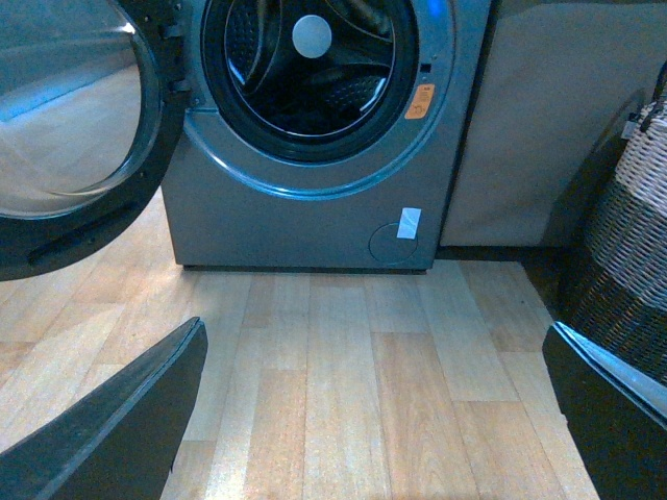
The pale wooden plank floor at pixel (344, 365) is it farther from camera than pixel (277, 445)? Yes
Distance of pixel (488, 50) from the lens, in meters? I'd estimate 0.792 m.
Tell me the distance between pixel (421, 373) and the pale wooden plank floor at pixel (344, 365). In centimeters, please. Around 15.2 cm.
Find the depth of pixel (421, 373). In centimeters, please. Approximately 81.2 cm.
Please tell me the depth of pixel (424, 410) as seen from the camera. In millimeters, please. I'd estimate 738 mm.
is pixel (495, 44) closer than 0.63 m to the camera No
